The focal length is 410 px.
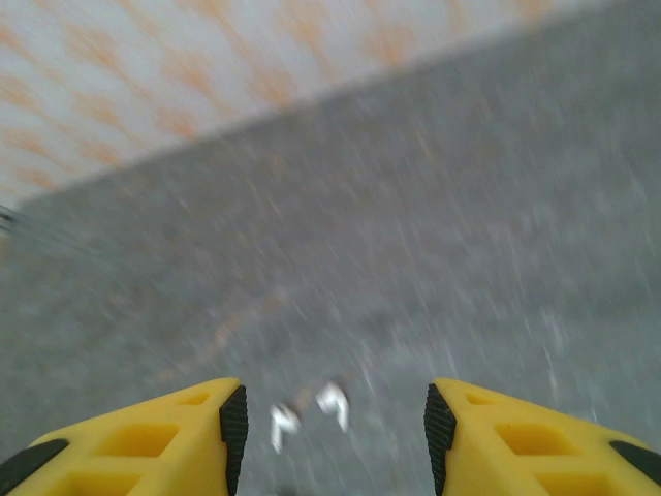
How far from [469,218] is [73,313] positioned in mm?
494

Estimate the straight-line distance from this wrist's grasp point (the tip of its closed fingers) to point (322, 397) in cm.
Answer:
26.4

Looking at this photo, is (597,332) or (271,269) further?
(271,269)

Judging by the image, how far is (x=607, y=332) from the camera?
11.01 inches

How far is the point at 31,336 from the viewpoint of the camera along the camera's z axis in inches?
20.91

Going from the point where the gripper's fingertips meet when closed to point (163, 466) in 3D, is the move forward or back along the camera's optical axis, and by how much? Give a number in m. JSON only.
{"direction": "back", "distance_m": 0.037}

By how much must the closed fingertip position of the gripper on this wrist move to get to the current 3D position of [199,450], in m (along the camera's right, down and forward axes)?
(-0.022, -0.002, -0.028)

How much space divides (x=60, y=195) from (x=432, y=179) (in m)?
0.59

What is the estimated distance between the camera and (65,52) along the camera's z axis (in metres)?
0.43

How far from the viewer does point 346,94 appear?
0.47m

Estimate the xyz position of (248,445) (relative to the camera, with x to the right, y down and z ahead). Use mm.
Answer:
(-76, 177, 352)

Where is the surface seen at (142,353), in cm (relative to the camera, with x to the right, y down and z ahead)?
(-21.2, 12.0, 44.1)

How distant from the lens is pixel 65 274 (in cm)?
55.3

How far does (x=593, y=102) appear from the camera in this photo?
0.35 metres

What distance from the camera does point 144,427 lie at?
0.07 m

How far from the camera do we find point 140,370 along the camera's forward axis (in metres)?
0.43

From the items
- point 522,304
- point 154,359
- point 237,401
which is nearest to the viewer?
point 237,401

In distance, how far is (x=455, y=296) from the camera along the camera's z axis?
331 millimetres

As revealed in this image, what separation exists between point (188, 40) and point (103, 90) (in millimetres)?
136

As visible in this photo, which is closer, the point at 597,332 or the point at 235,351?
the point at 597,332

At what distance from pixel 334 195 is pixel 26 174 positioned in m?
0.52

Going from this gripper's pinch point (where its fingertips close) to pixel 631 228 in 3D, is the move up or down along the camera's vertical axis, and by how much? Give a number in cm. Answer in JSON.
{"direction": "up", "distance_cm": 4.7}

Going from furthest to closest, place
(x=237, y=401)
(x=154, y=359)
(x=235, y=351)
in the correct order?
(x=154, y=359) → (x=235, y=351) → (x=237, y=401)

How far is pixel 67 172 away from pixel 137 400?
0.39m

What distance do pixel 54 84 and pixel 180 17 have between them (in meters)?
0.19

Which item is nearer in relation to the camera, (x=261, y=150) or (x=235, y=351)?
(x=235, y=351)

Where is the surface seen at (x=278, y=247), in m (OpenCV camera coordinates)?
(-0.059, 0.003, 0.423)
